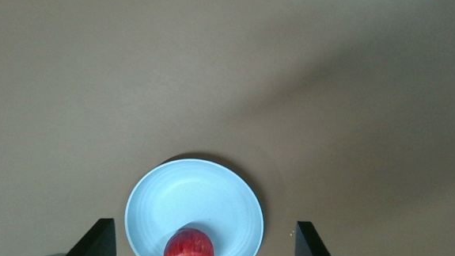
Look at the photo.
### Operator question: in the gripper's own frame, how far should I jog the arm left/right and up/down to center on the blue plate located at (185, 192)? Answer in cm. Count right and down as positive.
-4.9, 6.4

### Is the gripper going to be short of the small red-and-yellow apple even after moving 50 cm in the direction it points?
no

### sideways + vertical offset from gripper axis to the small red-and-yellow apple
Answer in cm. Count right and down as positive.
-3.9, 13.3

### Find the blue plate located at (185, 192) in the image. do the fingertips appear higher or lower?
lower

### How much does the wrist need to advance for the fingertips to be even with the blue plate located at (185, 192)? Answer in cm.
27.8

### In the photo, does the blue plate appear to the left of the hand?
yes

